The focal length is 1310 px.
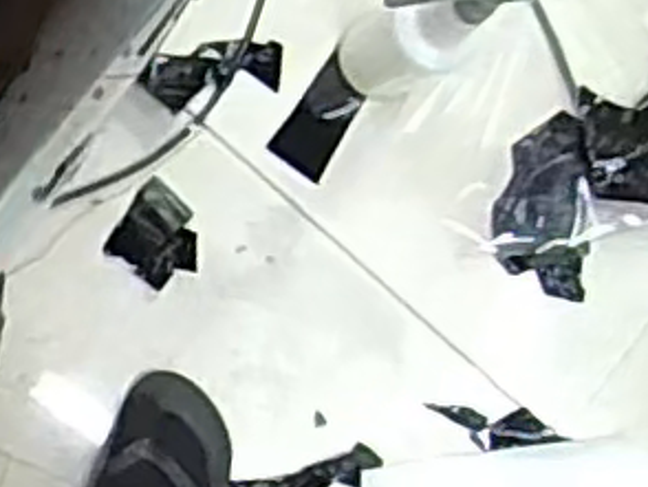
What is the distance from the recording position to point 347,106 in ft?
4.160

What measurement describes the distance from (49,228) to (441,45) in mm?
390

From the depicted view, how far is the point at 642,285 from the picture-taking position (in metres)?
1.318

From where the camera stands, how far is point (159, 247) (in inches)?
47.86

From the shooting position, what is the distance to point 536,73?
4.237 ft

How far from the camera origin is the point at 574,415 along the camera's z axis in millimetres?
1311

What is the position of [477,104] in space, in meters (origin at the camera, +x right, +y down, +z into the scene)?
(0.147, -0.134, 1.290)

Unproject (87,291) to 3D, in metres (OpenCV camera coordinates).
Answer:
(-0.220, 0.045, 1.205)

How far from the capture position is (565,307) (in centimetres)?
131.0

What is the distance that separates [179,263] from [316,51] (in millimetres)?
239

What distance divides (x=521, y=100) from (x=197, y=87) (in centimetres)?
31.7

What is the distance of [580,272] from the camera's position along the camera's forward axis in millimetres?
1312

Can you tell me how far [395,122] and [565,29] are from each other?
19.6 cm

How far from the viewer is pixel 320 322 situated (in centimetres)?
125.6

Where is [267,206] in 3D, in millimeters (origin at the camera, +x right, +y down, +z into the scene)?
(-53, -35, 1243)

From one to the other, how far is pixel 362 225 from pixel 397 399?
17.1 cm

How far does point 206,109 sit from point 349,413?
32.0 cm

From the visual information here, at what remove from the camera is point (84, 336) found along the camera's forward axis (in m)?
1.204
